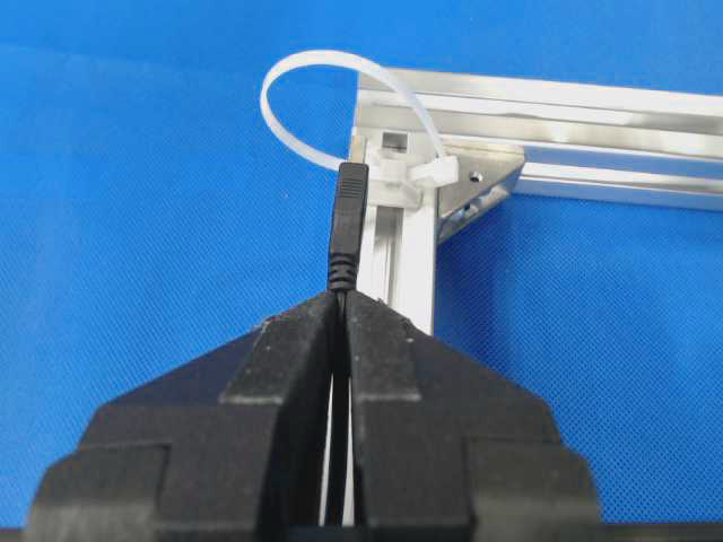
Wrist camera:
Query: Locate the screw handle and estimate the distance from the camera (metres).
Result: I don't see the screw handle anywhere in the frame.
Query: Point to the corner bracket, then give the depth in metres.
Result: (480, 186), 0.235 metres
